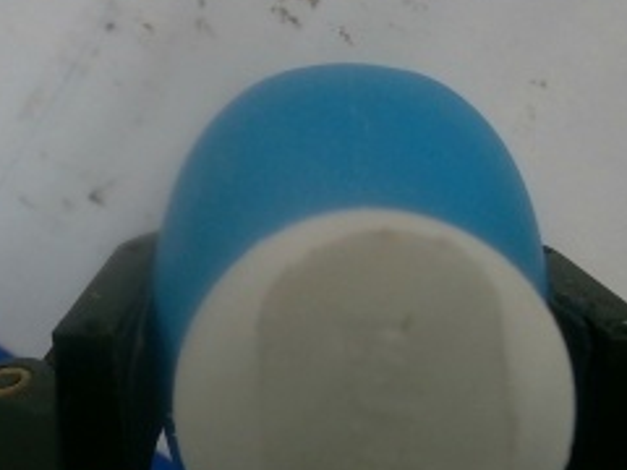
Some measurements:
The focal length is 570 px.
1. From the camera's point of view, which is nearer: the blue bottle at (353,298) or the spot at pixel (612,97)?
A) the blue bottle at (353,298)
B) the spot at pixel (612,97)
A
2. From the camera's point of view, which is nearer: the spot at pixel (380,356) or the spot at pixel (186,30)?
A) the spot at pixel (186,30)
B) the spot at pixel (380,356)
B
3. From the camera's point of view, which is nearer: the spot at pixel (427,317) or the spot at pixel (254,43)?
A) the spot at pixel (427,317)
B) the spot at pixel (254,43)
A
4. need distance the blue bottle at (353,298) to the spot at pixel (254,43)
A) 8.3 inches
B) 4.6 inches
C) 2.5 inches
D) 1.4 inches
A
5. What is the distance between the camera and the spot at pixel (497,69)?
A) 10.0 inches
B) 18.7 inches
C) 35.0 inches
A
